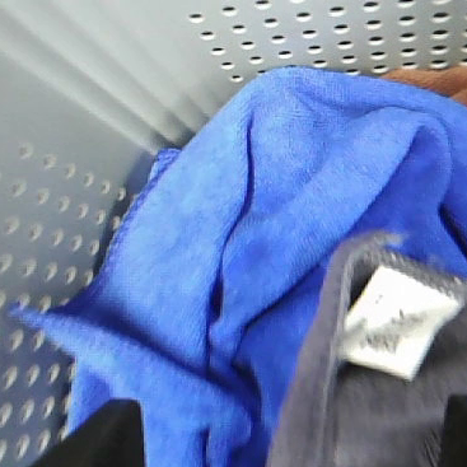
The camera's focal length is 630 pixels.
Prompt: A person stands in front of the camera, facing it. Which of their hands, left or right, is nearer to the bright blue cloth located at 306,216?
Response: left

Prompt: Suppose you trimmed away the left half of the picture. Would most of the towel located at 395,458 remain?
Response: yes

